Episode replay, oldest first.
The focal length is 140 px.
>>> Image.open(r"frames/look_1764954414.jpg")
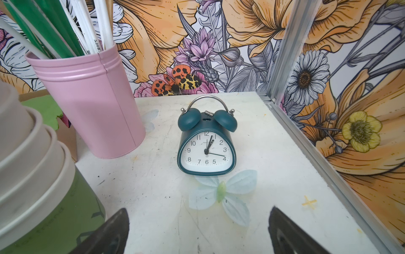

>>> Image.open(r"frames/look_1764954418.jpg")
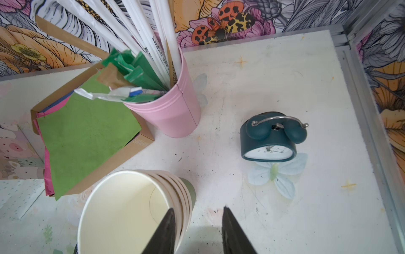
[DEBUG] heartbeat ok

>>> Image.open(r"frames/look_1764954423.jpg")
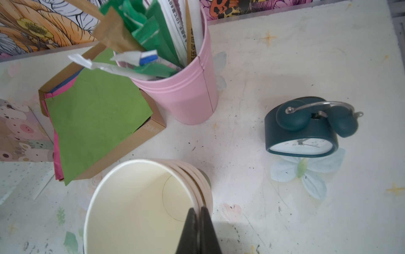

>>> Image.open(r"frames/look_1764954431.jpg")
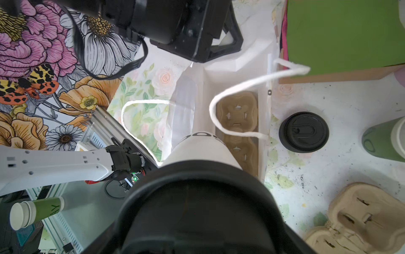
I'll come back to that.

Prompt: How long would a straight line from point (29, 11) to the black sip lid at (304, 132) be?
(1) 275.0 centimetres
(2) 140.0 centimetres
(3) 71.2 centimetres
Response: (3)

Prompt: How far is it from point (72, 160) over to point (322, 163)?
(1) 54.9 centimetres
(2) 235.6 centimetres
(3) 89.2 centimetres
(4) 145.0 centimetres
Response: (1)

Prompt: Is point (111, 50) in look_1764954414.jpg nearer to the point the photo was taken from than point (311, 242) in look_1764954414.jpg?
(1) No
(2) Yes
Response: (1)

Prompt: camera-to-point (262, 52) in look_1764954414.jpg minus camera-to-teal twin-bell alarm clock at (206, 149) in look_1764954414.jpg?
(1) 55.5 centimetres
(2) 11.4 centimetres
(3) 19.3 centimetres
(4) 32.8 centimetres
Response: (3)

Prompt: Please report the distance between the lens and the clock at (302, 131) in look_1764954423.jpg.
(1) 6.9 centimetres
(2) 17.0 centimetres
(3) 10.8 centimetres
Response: (2)

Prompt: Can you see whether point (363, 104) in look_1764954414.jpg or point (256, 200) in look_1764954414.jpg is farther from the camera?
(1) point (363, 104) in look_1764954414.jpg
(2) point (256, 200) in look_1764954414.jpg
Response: (1)

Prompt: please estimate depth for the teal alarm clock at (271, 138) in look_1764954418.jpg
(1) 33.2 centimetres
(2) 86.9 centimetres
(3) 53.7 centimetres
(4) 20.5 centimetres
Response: (4)

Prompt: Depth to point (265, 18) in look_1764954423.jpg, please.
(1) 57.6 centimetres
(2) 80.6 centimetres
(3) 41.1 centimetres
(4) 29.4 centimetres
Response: (4)

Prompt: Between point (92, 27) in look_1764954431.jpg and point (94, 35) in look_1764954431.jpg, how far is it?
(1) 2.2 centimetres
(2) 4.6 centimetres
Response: (1)

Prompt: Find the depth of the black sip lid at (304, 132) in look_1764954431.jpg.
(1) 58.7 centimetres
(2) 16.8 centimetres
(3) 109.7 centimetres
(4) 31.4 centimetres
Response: (4)

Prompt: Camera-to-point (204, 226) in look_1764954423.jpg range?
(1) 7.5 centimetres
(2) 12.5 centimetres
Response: (1)

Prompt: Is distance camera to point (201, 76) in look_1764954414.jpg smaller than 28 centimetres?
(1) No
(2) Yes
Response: (1)

